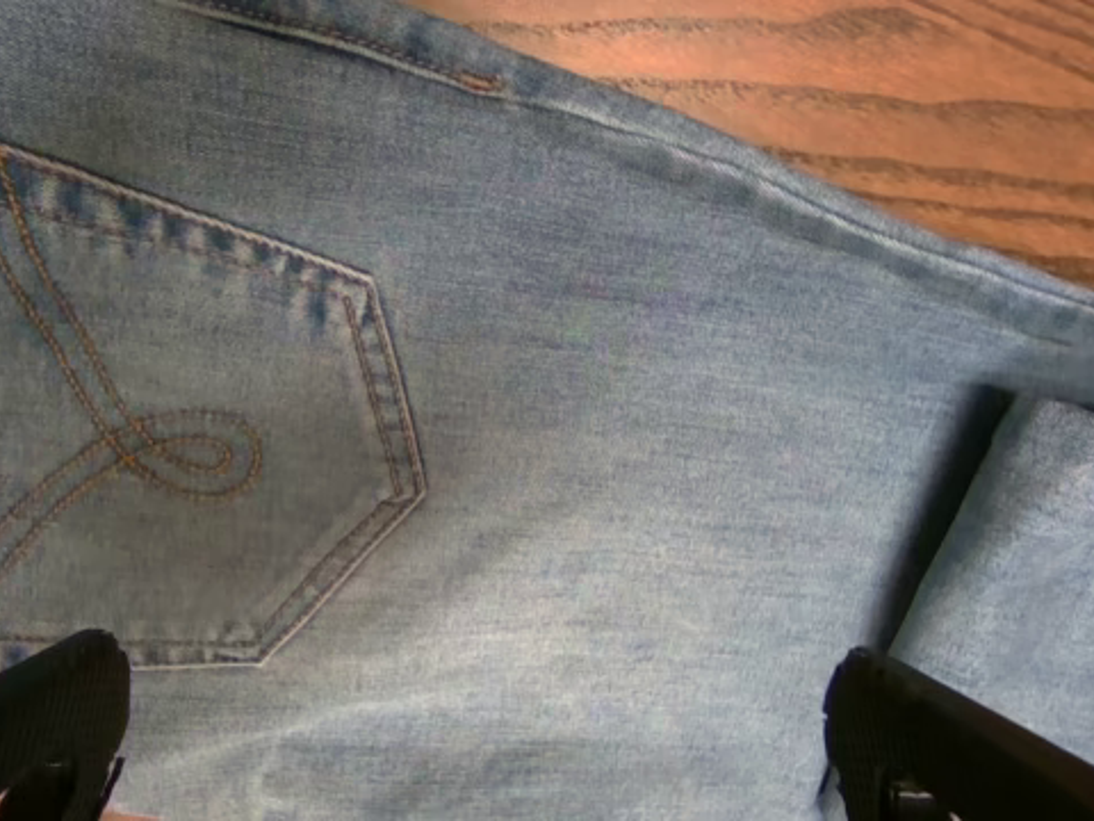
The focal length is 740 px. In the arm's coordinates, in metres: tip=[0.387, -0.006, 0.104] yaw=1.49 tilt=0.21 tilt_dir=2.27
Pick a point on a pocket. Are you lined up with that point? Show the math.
Pocket: pixel (87, 432)
Going straight down, the gripper lands at: (418, 412)
Error right in the image ≈ -0.086 m
Error up in the image ≈ -0.003 m
Image right, in the arm's axes = (cos(yaw), sin(yaw)) = (cos(1.49), sin(1.49)) = (0.081, 0.997)
Image up, in the arm's axes = (-sin(yaw), cos(yaw)) = (-0.997, 0.081)
Move = error right × image right + error up × image up = -0.086 × (0.081, 0.997) + (-0.003) × (-0.997, 0.081) = (-0.004, -0.086) m
Target = tip + move = (0.387, -0.006) + (-0.004, -0.086) = (0.383, -0.092) m
Length of the move = √((-0.004)² + (-0.086)²) = 0.086 m
Lined up (within 0.02 m)? 0.086 ≥ 0.02, so no
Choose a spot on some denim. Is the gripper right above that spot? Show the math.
Denim: pixel (327, 361)
Going straight down, the gripper lands at: (418, 412)
Error right in the image ≈ -0.024 m
Error up in the image ≈ 0.014 m
Image right, in the arm's axes = (cos(yaw), sin(yaw)) = (cos(1.49), sin(1.49)) = (0.081, 0.997)
Image up, in the arm's axes = (-sin(yaw), cos(yaw)) = (-0.997, 0.081)
Move = error right × image right + error up × image up = -0.024 × (0.081, 0.997) + 0.014 × (-0.997, 0.081) = (-0.016, -0.023) m
Target = tip + move = (0.387, -0.006) + (-0.016, -0.023) = (0.371, -0.029) m
Length of the move = √((-0.016)² + (-0.023)²) = 0.028 m
Lined up (within 0.02 m)? 0.028 ≥ 0.02, so no
